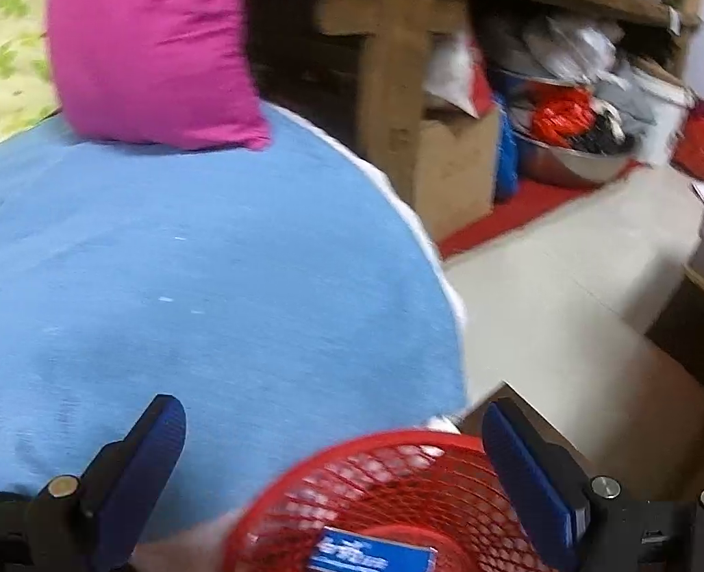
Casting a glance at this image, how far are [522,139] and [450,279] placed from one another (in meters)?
0.507

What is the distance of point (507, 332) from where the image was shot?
786 millimetres

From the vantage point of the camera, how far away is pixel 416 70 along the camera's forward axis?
1.850 feet

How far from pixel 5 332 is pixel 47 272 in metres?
0.068

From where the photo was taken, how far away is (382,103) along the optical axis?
57.1 centimetres

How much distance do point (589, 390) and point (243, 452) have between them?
0.679 metres

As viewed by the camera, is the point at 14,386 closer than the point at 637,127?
Yes

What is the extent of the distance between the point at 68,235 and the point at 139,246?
0.294 feet

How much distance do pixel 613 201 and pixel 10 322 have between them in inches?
56.78

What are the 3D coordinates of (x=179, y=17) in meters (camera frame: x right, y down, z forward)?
(-0.155, -0.246, 0.303)

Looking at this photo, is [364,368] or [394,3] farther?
[394,3]

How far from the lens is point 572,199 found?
111.2 centimetres

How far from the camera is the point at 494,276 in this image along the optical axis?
2.955 ft

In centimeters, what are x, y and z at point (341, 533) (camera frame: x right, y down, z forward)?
(-0.6, 19.5, 29.1)

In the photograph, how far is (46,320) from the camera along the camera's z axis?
25.3 cm

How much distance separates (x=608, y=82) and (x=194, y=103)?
1.150 meters

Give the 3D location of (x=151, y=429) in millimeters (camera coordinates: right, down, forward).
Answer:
(-48, 35, 90)

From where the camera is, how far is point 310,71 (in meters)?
0.823

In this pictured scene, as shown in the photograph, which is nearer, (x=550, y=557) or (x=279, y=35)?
(x=550, y=557)

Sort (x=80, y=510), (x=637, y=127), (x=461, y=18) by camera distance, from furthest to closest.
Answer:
(x=637, y=127) → (x=461, y=18) → (x=80, y=510)

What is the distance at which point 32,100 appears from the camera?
0.675m

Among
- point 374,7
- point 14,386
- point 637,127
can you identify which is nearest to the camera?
point 14,386

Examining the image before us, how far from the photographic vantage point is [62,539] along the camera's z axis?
0.165 feet
